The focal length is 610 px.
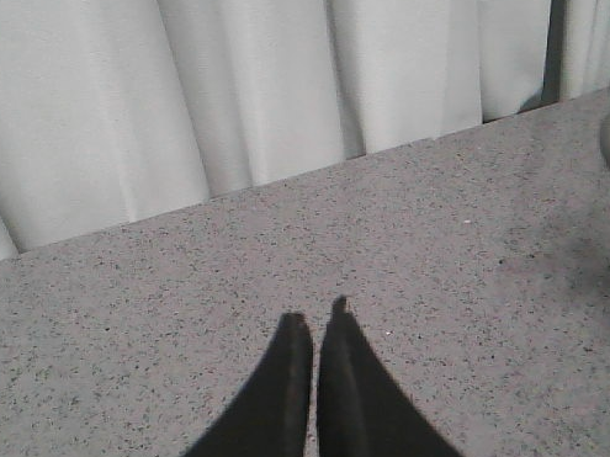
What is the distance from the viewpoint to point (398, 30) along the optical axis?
1.656ft

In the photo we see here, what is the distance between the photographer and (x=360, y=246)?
0.47 meters

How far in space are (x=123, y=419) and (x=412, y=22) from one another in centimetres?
37.0

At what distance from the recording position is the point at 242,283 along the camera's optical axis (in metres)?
0.45

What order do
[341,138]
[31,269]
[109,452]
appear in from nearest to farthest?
[109,452], [31,269], [341,138]

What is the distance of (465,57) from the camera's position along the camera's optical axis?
54.5cm

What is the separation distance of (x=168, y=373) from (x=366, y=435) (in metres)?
0.34

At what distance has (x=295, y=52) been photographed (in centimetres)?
48.4

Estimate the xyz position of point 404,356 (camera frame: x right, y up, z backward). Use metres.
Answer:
(0.063, -0.080, -0.388)

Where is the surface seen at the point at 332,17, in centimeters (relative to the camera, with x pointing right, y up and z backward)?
(2.3, 18.1, -51.0)

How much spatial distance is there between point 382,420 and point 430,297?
1.166 feet

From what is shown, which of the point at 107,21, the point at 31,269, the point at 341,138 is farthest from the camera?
the point at 341,138

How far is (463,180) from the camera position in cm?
52.9

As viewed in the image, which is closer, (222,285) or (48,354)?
(48,354)

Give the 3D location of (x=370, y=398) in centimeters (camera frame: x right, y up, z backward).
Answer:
(0.9, -2.3, -8.3)

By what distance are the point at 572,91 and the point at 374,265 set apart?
35.3 centimetres

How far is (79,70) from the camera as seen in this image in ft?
1.45

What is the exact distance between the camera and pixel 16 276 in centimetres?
47.1

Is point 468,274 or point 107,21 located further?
point 468,274

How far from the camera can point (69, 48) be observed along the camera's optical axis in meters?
0.43

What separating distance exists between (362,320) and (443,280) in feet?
0.23

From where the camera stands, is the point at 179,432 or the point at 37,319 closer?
the point at 179,432
